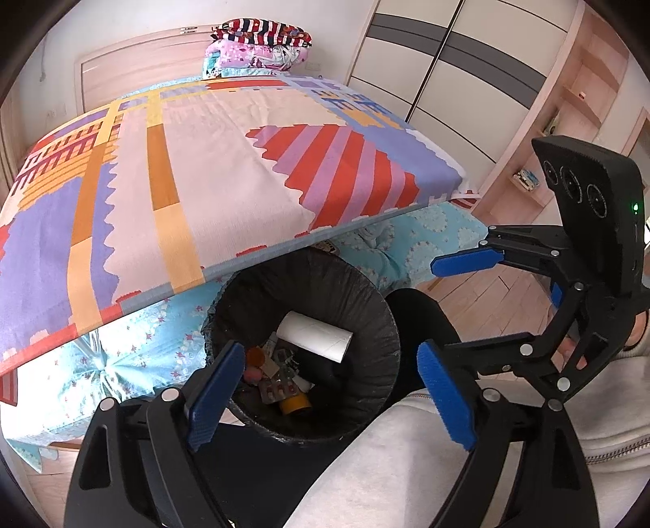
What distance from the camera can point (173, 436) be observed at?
48 millimetres

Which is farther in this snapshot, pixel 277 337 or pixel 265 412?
pixel 277 337

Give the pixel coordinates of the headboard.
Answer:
[134, 69]

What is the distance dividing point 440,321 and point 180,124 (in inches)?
22.17

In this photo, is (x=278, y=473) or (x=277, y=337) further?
(x=277, y=337)

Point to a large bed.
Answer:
[228, 175]

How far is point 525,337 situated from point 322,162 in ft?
0.842

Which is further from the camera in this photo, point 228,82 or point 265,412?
point 228,82

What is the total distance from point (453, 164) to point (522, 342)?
1.392 ft

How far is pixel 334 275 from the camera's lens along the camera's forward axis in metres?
0.336

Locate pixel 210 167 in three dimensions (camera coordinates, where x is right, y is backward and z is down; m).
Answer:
(-0.122, -0.211, -0.111)

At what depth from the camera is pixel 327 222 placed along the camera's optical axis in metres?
0.229

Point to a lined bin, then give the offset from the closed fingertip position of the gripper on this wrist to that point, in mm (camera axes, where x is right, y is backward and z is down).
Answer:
[378, 309], offset (62, -199, 7)

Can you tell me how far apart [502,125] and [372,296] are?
5.535 feet

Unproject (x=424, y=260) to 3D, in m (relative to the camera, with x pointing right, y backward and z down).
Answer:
(0.250, -0.641, -0.047)

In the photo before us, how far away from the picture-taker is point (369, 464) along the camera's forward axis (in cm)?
14.5

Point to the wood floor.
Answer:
(496, 293)

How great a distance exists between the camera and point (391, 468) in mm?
132

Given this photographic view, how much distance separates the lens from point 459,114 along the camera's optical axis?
1333 millimetres

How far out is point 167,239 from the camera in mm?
156

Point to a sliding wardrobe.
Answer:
(443, 69)

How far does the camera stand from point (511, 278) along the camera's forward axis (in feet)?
5.082
